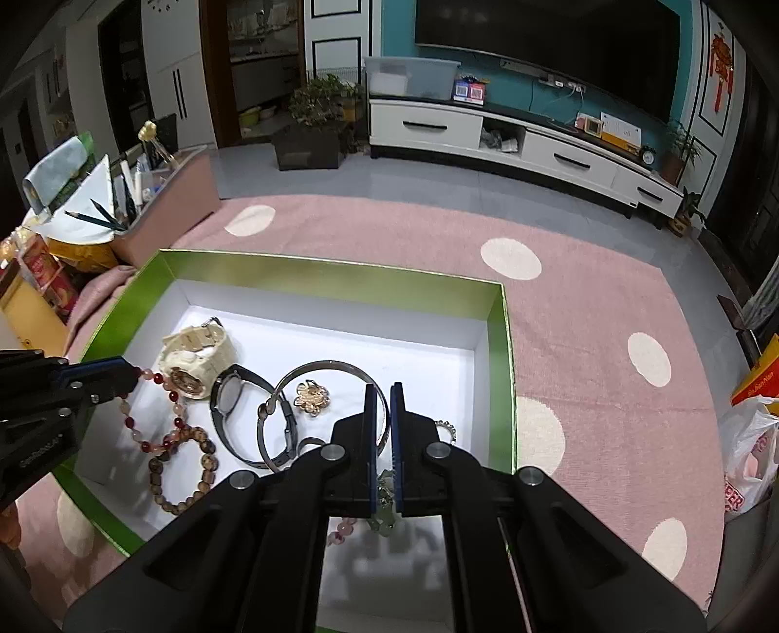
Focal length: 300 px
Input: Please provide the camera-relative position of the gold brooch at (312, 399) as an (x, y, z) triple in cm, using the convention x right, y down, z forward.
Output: [-4.8, 5.4, 18.7]
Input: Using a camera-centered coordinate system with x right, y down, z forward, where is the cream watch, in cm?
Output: [-12.6, 3.0, 17.6]
